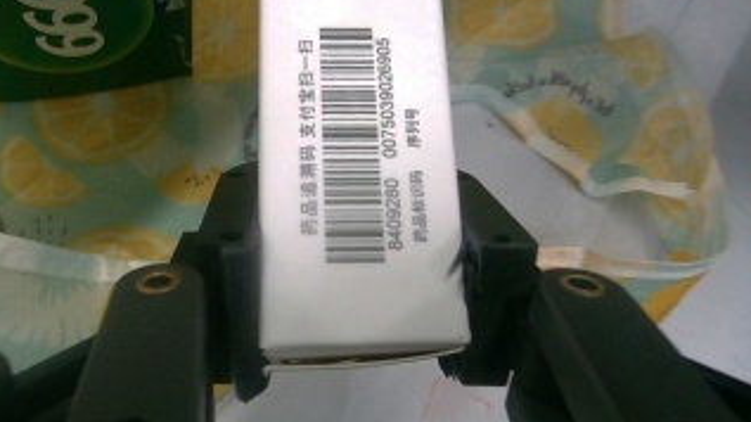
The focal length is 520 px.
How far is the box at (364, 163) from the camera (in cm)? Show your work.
Physical span ≈ 3.5 cm
Edges: (259, 167), (453, 160)
Apparent span = √((453 − 259)² + (167 − 160)²) = 194 px
Depth = focal length × physical span / apparent span = 520 × 3.5 / 194 = 9.4 cm
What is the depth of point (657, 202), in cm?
21.3
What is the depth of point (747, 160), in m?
0.237
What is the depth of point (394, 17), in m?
0.101
